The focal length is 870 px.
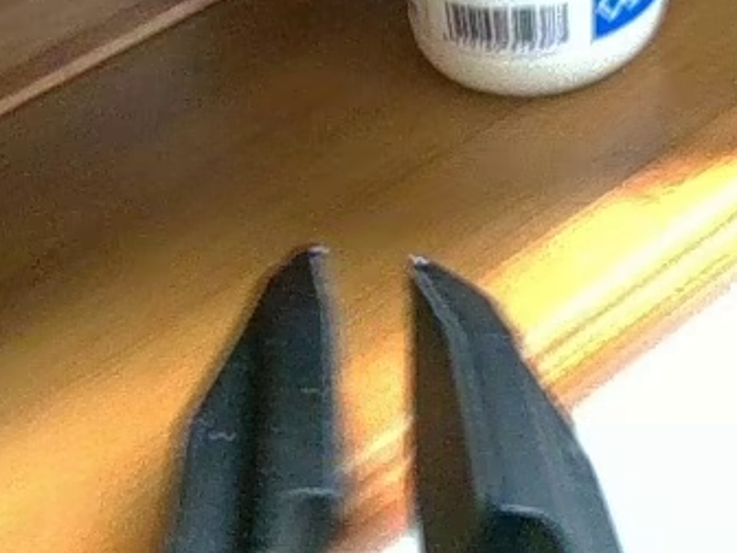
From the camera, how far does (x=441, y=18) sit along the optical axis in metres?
0.189

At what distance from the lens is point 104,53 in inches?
9.12

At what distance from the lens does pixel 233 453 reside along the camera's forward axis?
7.7cm

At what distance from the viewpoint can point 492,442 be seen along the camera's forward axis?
79 mm

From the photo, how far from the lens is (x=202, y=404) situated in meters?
0.082

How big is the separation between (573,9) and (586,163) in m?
0.037

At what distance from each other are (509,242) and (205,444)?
9.0 centimetres

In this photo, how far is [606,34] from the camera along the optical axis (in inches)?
7.16

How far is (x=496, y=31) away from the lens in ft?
0.599

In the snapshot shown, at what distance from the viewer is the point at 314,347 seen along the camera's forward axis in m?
0.086

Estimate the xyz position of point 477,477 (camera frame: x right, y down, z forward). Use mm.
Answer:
(9, 17, 76)

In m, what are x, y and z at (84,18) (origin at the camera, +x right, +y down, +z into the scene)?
(-0.081, -0.073, 0.236)

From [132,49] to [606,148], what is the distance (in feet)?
0.398

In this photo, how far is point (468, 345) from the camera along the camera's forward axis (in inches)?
3.53

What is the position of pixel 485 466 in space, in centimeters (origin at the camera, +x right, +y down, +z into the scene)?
(1.0, 1.6, 7.7)

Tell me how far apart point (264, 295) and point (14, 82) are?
154mm
